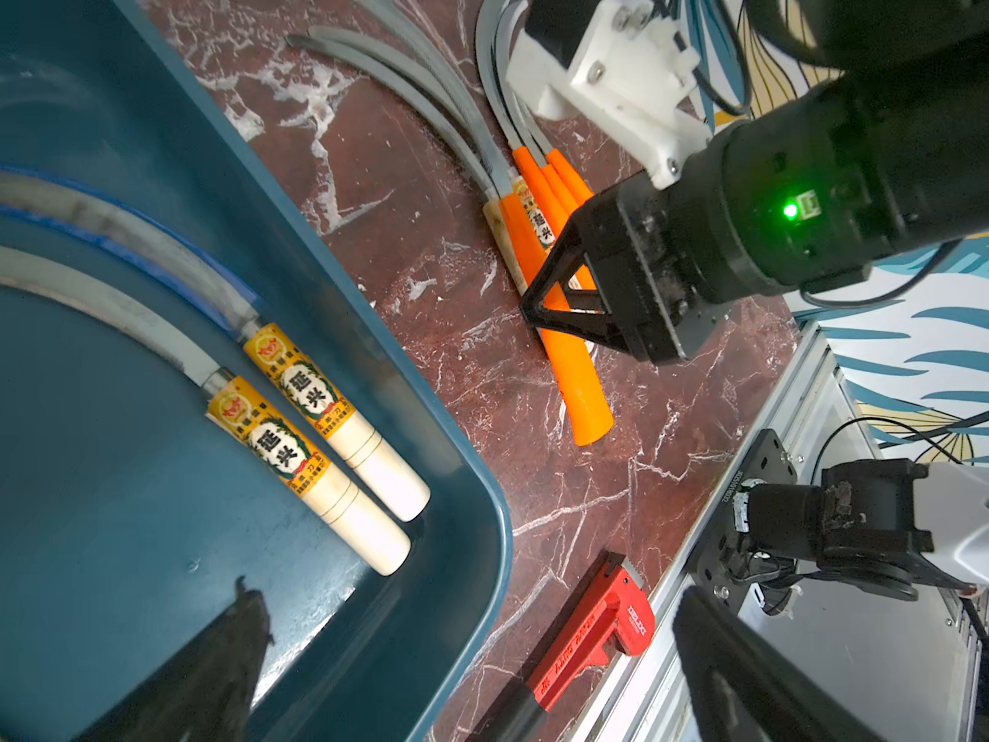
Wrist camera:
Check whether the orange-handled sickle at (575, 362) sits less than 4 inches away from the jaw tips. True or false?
false
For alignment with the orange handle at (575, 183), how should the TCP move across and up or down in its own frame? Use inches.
3.6 inches to the right / 2.4 inches up
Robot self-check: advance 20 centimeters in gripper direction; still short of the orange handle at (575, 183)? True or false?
true
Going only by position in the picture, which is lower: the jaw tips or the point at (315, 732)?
the point at (315, 732)
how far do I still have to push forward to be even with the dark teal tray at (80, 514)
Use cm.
7.5 centimeters
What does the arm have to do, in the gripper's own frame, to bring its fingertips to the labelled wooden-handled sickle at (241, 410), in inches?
4.4 inches to the left / 0.8 inches down / 4.3 inches forward
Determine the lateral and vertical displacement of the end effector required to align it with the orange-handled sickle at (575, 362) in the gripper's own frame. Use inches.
2.6 inches to the right / 1.1 inches down
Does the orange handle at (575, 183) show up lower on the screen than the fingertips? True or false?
false
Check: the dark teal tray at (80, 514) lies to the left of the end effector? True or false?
true
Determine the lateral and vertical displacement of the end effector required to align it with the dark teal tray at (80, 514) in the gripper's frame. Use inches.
6.9 inches to the left / 1.9 inches down
